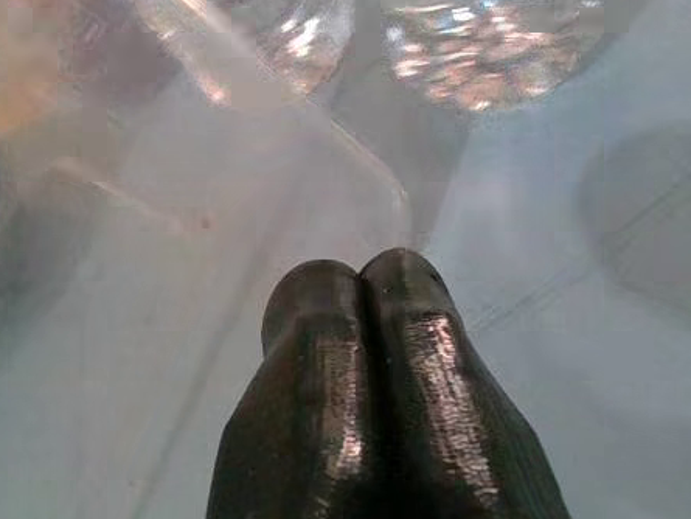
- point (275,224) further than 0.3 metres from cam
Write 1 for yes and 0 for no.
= 0
